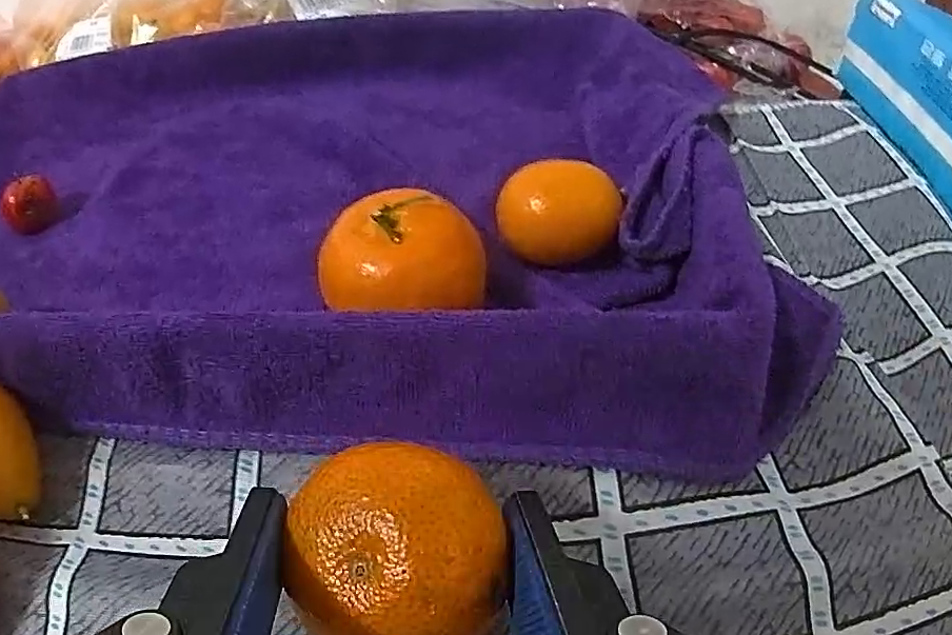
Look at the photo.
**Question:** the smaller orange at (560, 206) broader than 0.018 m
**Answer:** yes

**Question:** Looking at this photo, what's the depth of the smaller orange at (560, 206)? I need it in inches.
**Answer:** 6.8 in

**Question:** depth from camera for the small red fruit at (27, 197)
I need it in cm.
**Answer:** 22.6 cm

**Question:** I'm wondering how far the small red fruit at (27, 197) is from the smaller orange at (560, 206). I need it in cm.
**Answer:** 20.1 cm

